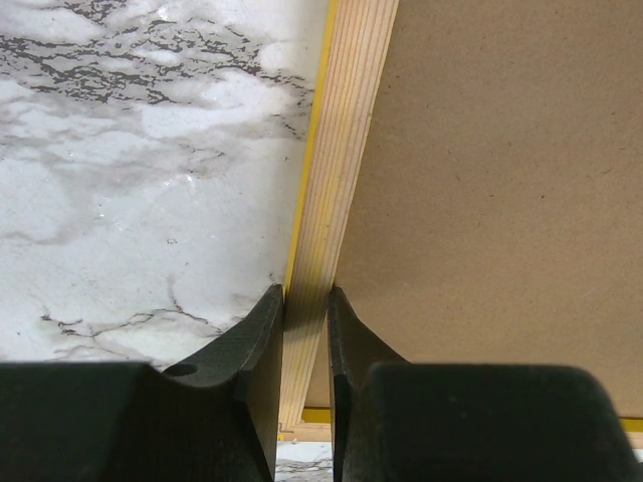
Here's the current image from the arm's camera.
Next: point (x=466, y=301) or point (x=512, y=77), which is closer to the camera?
point (x=512, y=77)

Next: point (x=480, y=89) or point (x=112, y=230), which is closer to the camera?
point (x=480, y=89)

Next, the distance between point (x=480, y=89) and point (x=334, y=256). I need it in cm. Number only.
6.7

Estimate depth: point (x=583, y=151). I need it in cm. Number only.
12.7

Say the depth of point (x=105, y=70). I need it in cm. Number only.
11.3

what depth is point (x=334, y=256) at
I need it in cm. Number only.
13.1

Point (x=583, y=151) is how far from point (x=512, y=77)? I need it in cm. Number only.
3.7

